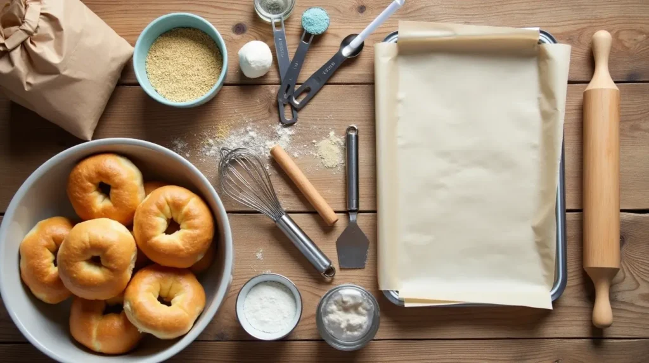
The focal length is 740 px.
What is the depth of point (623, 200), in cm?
107.4
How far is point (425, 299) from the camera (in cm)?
103.6
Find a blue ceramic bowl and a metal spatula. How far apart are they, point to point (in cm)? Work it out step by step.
Blue ceramic bowl: pixel (157, 32), depth ~ 103.8 cm
Metal spatula: pixel (352, 233), depth ~ 105.6 cm
Offset in the image plane ~ 39.3 cm
Depth offset = 105.6 - 103.8 = 1.8 cm
Straight-line distance = sqrt(offset in the image plane**2 + depth offset**2) = sqrt(39.3**2 + 1.8**2) = 39.3 cm
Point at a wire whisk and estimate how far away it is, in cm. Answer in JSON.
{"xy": [265, 200], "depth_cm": 106.3}
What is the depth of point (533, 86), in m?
1.06
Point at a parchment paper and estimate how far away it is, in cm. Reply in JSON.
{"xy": [468, 164], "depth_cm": 106.2}
